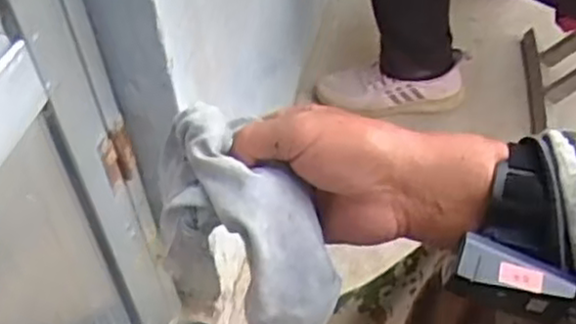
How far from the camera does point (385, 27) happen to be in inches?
46.81

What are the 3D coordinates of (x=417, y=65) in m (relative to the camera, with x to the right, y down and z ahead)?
(0.216, -0.163, 1.264)

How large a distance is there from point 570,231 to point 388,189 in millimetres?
104

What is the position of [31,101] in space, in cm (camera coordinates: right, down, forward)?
(-20.7, -4.9, 59.7)

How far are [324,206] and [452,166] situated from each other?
0.084 meters

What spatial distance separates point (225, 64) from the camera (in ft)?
3.420

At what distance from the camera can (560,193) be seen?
1.435 ft

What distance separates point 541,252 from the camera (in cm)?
43.9

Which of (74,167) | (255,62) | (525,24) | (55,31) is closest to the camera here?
(55,31)

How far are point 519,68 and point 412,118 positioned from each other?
22.3 centimetres

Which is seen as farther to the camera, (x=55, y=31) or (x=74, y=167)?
(x=74, y=167)

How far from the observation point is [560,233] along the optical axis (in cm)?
43.6

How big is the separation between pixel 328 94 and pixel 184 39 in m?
0.634

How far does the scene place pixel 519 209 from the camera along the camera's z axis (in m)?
0.446

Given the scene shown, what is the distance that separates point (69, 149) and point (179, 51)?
0.445ft

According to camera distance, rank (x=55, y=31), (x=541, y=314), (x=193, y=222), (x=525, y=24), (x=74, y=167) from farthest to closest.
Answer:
(x=525, y=24) → (x=74, y=167) → (x=55, y=31) → (x=193, y=222) → (x=541, y=314)

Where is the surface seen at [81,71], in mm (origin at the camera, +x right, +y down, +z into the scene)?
(-187, -81, 671)

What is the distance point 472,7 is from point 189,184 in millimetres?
1044

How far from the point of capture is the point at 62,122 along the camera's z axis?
2.134 ft

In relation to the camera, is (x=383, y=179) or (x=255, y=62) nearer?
(x=383, y=179)

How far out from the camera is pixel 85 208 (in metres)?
0.737

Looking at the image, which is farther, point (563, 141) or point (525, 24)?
point (525, 24)

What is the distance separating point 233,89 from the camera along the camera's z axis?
1094mm
